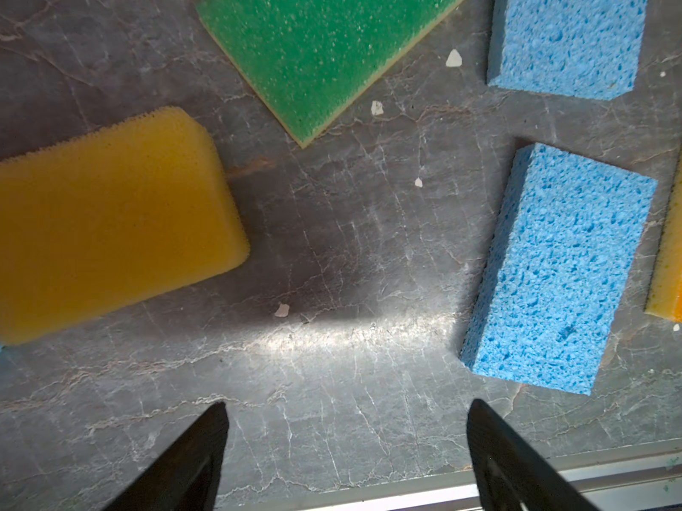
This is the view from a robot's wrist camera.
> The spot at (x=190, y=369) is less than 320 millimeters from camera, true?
yes
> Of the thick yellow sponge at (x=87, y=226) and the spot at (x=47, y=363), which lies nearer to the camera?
the thick yellow sponge at (x=87, y=226)
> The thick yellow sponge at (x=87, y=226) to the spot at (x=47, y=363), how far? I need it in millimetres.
88 millimeters
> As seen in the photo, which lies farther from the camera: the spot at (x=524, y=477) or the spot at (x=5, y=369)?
the spot at (x=5, y=369)
